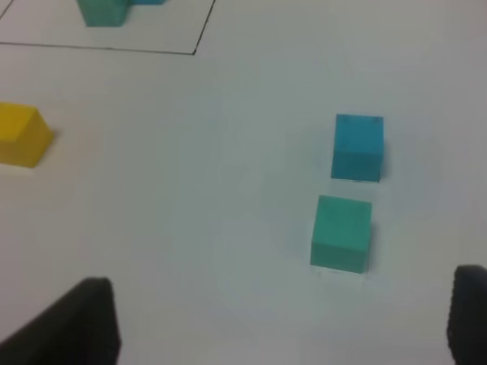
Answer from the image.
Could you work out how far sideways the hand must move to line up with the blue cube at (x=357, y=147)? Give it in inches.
3.3 in right

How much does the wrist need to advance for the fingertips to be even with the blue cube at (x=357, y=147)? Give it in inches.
Roughly 10.9 in

